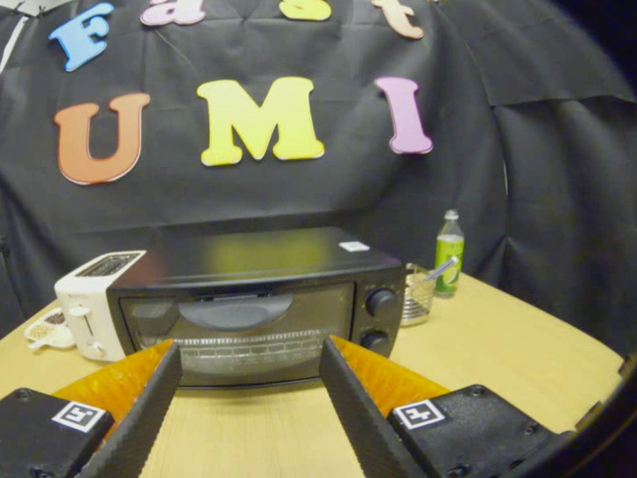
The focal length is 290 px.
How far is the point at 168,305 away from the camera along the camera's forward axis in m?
0.25

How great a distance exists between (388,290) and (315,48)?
35.16 inches

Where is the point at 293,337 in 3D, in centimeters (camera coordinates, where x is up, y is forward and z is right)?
(-12.1, 29.7, -2.3)

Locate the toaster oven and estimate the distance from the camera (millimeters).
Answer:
[253,300], 268 millimeters

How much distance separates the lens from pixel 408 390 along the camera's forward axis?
0.314ft

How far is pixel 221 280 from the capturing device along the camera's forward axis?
26.3cm

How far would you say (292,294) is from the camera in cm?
28.0

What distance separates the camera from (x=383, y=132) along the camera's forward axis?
80.1 cm

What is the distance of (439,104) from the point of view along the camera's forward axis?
0.85m

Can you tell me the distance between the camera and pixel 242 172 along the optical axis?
2.361 feet

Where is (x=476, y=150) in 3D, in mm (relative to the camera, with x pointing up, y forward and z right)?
(360, 905, 605)

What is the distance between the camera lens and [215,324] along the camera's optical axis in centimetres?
25.7

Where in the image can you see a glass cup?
(416,292)

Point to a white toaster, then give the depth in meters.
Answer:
[87,300], 0.287 meters

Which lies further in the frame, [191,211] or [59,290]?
[191,211]

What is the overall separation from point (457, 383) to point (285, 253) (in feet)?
1.03

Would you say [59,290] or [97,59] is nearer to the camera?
[59,290]

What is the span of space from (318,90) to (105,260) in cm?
76.7

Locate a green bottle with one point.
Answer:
(448, 253)

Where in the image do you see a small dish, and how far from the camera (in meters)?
(49, 327), 0.351 meters

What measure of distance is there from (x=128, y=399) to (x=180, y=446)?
0.23 meters

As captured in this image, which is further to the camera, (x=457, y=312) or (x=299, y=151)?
(x=299, y=151)
